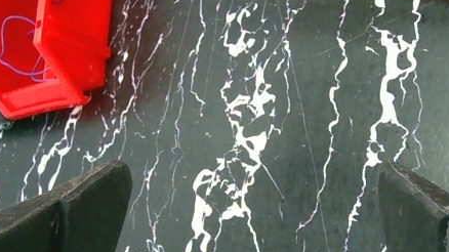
[request] Depth to the red bin at (43, 12), please.
[reply] Roughly 373 millimetres
[request] From the tips of the fingers, how far forward along the approach axis is the bins at (72, 23)?
[reply] Roughly 244 millimetres
[request] sideways move needed to align with the bins at (72, 23)?
[reply] Left 171 millimetres
[request] Should the end effector go left or right so it's aligned with the red bin at (43, 12)?
[reply] Left
